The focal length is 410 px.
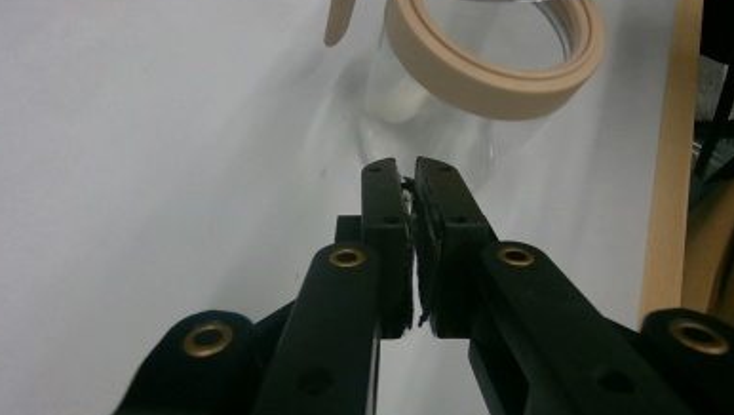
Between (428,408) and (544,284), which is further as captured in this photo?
(428,408)

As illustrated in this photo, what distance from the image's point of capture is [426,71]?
13.5 cm

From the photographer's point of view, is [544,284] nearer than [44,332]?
Yes

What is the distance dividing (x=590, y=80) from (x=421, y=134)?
138 mm

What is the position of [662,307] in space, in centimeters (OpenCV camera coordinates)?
(15.4, 5.2, 21.1)

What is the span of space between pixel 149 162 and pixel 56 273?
59mm

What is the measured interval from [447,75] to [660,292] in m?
0.18

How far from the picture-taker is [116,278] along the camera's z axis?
17.2 cm

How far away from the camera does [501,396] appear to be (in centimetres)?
6.7

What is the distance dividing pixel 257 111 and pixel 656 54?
0.945ft

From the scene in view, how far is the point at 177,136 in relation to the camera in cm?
20.3

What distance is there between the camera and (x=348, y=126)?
0.729 feet

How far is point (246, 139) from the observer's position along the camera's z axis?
0.684 ft

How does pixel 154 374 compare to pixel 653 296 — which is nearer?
pixel 154 374

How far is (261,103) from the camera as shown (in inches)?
8.60

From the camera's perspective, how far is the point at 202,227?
18.7 centimetres

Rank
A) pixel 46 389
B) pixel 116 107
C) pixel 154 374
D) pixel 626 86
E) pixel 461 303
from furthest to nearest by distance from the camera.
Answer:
pixel 626 86 > pixel 116 107 > pixel 46 389 > pixel 461 303 > pixel 154 374

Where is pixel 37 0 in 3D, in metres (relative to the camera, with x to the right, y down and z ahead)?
(-0.175, -0.110, 0.220)

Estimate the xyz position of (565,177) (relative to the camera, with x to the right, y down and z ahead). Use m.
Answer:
(0.114, -0.017, 0.234)

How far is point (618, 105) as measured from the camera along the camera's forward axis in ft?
0.87

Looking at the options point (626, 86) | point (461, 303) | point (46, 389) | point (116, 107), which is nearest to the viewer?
point (461, 303)

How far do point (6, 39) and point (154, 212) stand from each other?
0.405ft

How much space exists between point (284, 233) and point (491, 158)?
0.12m
